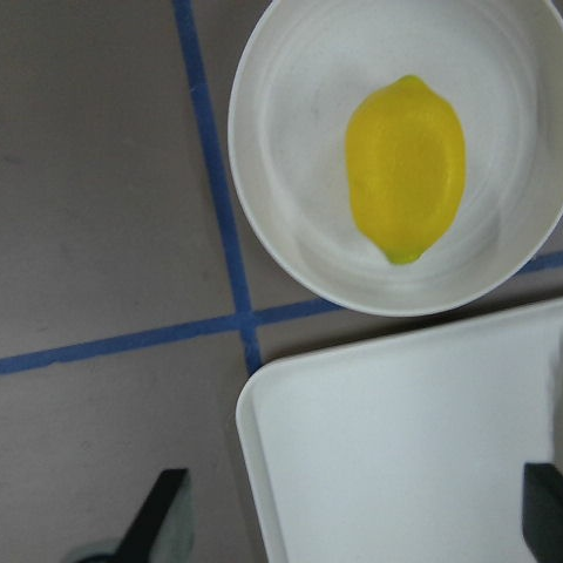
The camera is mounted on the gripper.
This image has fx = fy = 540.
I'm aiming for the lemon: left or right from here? right
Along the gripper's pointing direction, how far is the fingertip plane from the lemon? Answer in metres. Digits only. 0.101
